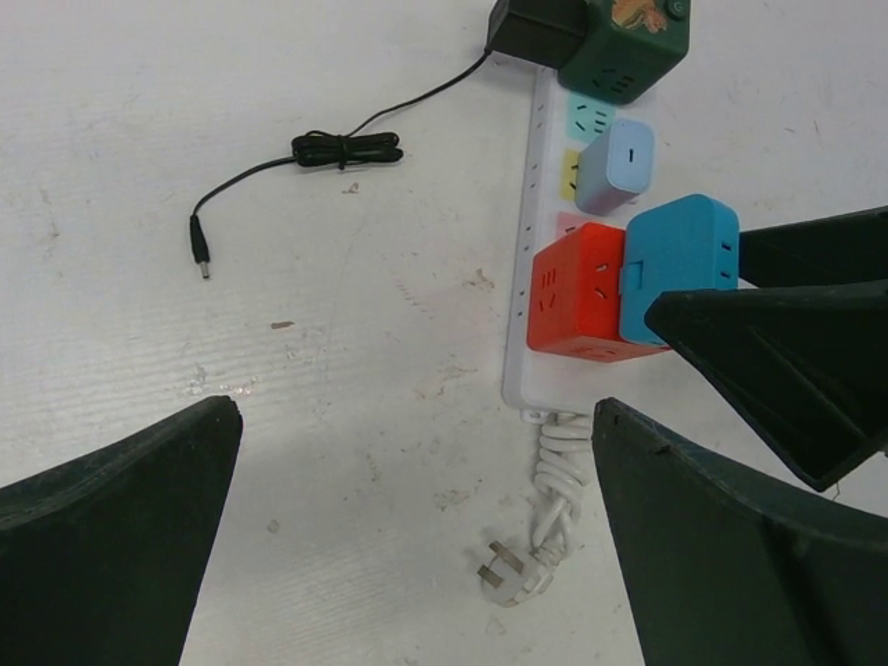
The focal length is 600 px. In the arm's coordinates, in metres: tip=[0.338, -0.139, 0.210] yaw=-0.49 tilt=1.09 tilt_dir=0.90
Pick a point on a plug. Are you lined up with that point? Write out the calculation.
Plug: pixel (615, 172)
Spot straight below the gripper: (315, 428)
Error right in the image ≈ 0.151 m
Error up in the image ≈ 0.142 m
Image right, in the arm's axes = (cos(yaw), sin(yaw)) = (cos(-0.49), sin(-0.49)) = (0.882, -0.471)
Image up, in the arm's axes = (-sin(yaw), cos(yaw)) = (0.471, 0.882)
Move = error right · image right + error up · image up = 0.151 · (0.882, -0.471) + 0.142 · (0.471, 0.882) = (0.200, 0.054) m
Goal = tip + move = (0.338, -0.139) + (0.200, 0.054) = (0.538, -0.085) m
Distance to move = √(0.200² + 0.054²) = 0.207 m
Lined up (within 0.02 m)? 0.207 ≥ 0.02, so no
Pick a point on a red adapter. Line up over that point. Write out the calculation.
Red adapter: pixel (573, 322)
Spot straight below the gripper: (315, 428)
Error right in the image ≈ 0.118 m
Error up in the image ≈ 0.053 m
Image right, in the arm's axes = (cos(yaw), sin(yaw)) = (cos(-0.49), sin(-0.49)) = (0.882, -0.471)
Image up, in the arm's axes = (-sin(yaw), cos(yaw)) = (0.471, 0.882)
Move = error right · image right + error up · image up = 0.118 · (0.882, -0.471) + 0.053 · (0.471, 0.882) = (0.129, -0.009) m
Goal = tip + move = (0.338, -0.139) + (0.129, -0.009) = (0.467, -0.148) m
Distance to move = √(0.129² + (-0.009)²) = 0.129 m
Lined up already (within 0.02 m)? 0.129 ≥ 0.02, so no
